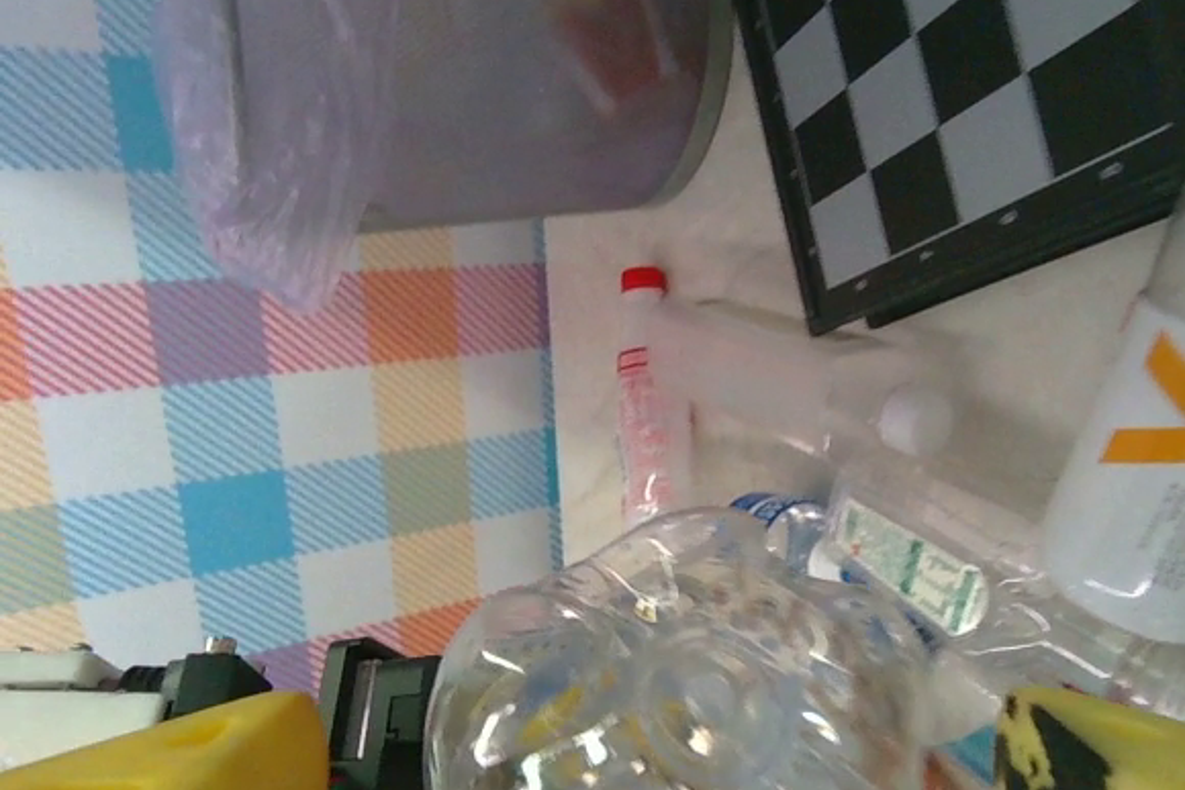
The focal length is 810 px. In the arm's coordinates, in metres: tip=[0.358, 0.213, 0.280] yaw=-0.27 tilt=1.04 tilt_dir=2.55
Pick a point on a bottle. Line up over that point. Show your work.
Bottle: at (1173, 517)
Where the gripper would land: right of the picture
Error right in the picture ≈ -0.042 m
Error up in the picture ≈ -0.019 m
Picture right, in the arm's axes = (cos(yaw), sin(yaw)) = (cos(-0.27), sin(-0.27)) = (0.964, -0.267)
Picture up, in the arm's axes = (-sin(yaw), cos(yaw)) = (0.267, 0.964)
Move = error right × picture right + error up × picture up = -0.042 × (0.964, -0.267) + (-0.019) × (0.267, 0.964) = (-0.046, -0.007) m
New position = tip + move = (0.358, 0.213) + (-0.046, -0.007) = (0.312, 0.206) m
Distance to move = √((-0.046)² + (-0.007)²) = 0.047 m
Lined up before moving (within 0.02 m)? 0.047 ≥ 0.02, so no
